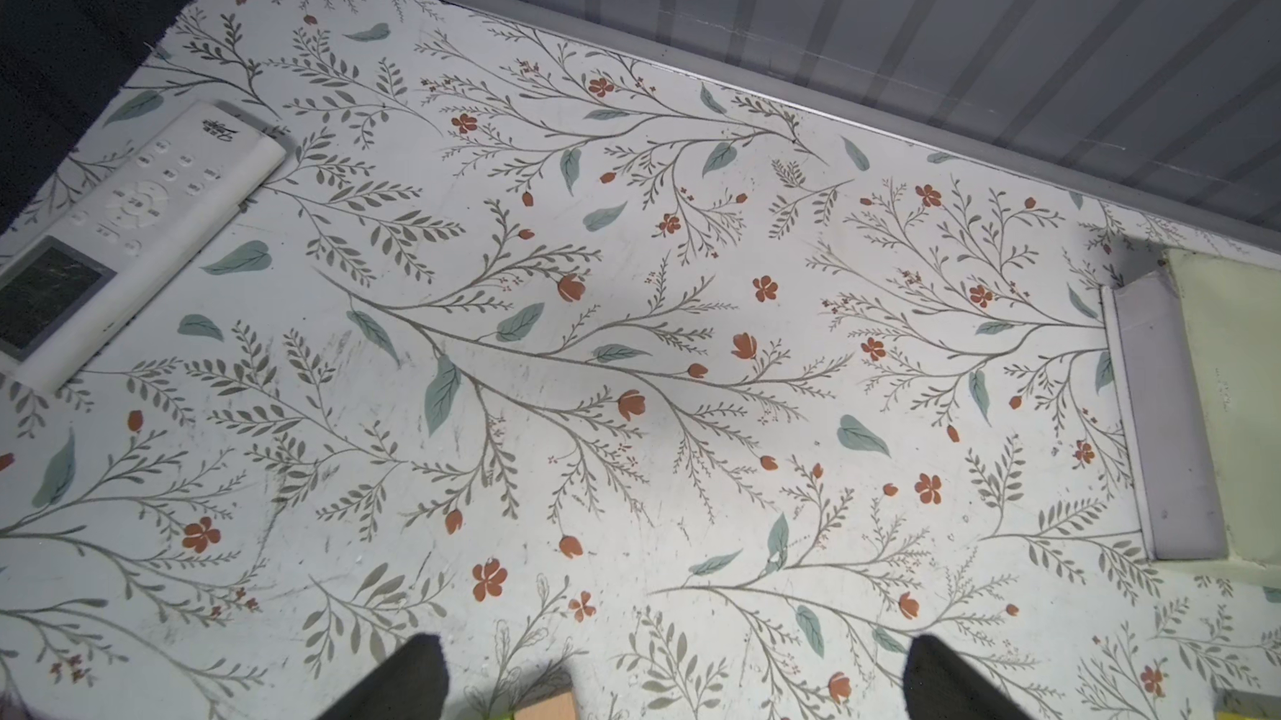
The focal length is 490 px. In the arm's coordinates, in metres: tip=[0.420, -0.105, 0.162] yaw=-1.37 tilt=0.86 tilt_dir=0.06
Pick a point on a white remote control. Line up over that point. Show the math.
White remote control: pixel (133, 212)
Spot straight below the gripper: (623, 619)
Error right in the picture ~ -0.251 m
Error up in the picture ~ 0.178 m
Picture right, in the arm's axes = (cos(yaw), sin(yaw)) = (cos(-1.37), sin(-1.37)) = (0.199, -0.980)
Picture up, in the arm's axes = (-sin(yaw), cos(yaw)) = (0.980, 0.199)
Move = error right * picture right + error up * picture up = -0.251 * (0.199, -0.980) + 0.178 * (0.980, 0.199) = (0.124, 0.281) m
Target = tip + move = (0.420, -0.105) + (0.124, 0.281) = (0.544, 0.176) m
Distance to move = sqrt(0.124**2 + 0.281**2) = 0.307 m
Lined up already (within 0.02 m)? 0.307 >= 0.02, so no
